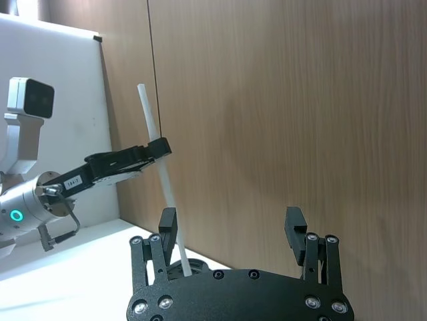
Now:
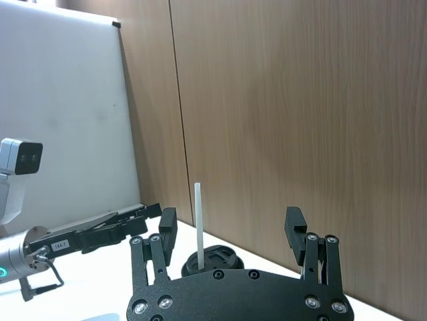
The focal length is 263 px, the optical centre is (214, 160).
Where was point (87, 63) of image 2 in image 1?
[67, 75]
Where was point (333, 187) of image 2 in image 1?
[305, 199]
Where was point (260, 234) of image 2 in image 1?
[237, 247]
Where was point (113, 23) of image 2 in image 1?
[95, 37]
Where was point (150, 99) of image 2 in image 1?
[130, 113]
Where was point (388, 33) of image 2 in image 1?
[349, 53]
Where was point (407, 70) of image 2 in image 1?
[366, 88]
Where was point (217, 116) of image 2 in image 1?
[195, 129]
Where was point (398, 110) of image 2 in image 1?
[361, 124]
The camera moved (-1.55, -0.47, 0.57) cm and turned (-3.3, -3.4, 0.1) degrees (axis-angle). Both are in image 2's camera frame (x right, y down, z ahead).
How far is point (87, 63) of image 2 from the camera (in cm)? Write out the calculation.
In image 1: (67, 75)
Lens distortion: small
Without the rotation = (67, 75) rotated by (3.3, 3.4, -0.1) degrees = (84, 61)
Parallax in x = 84 - 87 = -3 px, too small to triangulate
Estimated depth ≈ 83.6 cm
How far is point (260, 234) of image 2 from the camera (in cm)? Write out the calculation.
In image 1: (237, 247)
Lens distortion: small
Without the rotation = (237, 247) rotated by (3.3, 3.4, -0.1) degrees = (252, 231)
Parallax in x = 252 - 260 = -8 px, too small to triangulate
Estimated depth ≈ 55.5 cm
